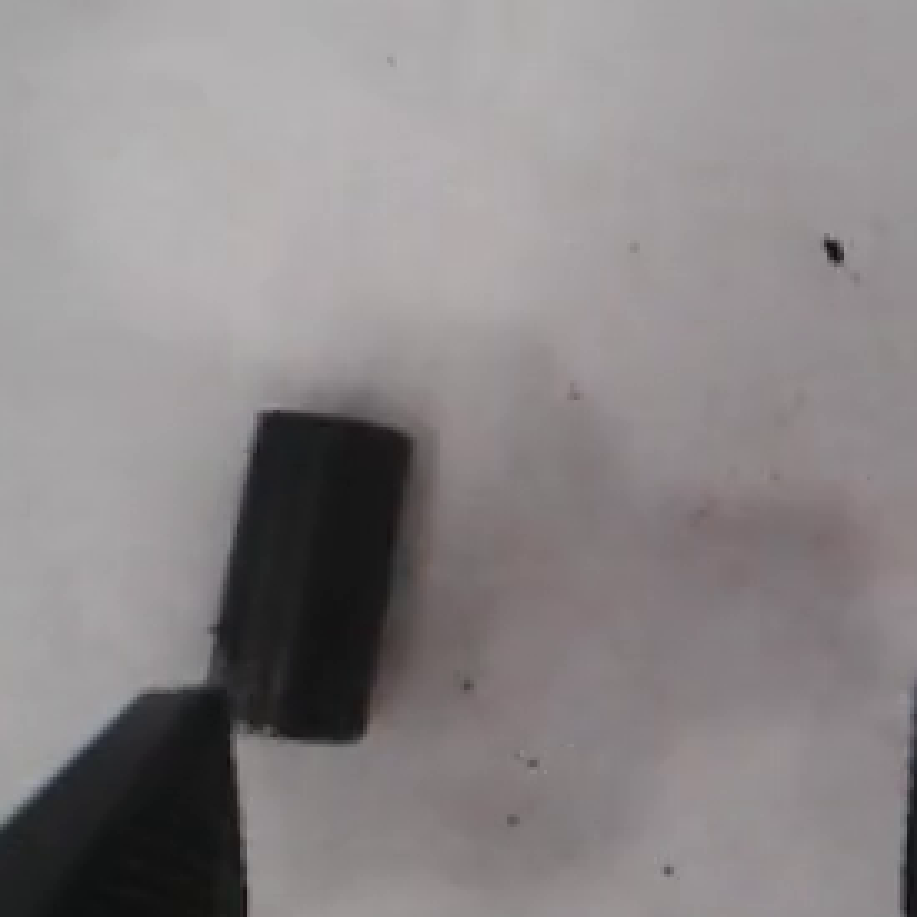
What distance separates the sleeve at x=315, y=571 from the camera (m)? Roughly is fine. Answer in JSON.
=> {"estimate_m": 0.17}
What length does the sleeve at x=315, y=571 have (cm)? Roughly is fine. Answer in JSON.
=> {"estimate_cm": 3}
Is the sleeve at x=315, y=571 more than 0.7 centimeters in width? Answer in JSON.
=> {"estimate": true}
